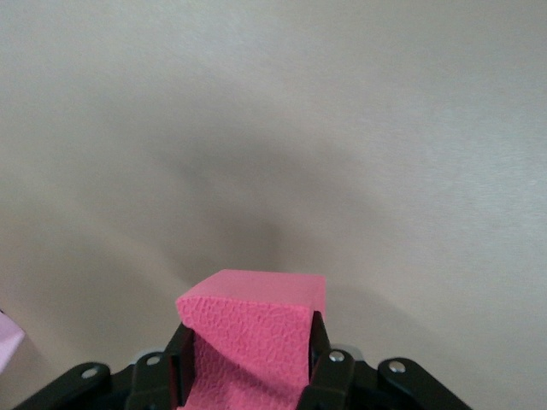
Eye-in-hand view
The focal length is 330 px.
**Question:** For this photo, is the spot at pixel x=271, y=309 or the spot at pixel x=490, y=119 closer to the camera? Reply in plain English.
**Answer:** The closer one is the spot at pixel x=271, y=309.

**Question:** How far does the spot at pixel x=494, y=284 lie from the point of view of this shot? Reply in plain English.
**Answer:** Looks like 0.218 m.

**Question:** What depth would a depth sensor at the camera report for the spot at pixel x=491, y=136? Reply in plain English.
**Answer:** 0.208 m from the camera.

**Question:** For the spot at pixel x=61, y=307 and the spot at pixel x=127, y=148, which is farther from the camera? Reply in plain English.
**Answer:** The spot at pixel x=61, y=307 lies farther out.

**Question:** depth from camera for the spot at pixel x=47, y=187
Reply in plain English.
**Answer:** 0.303 m.

**Question:** For the log: distance between the spot at pixel x=127, y=148 and the spot at pixel x=494, y=284? Reply in plain English.
**Answer:** It's about 0.293 m.

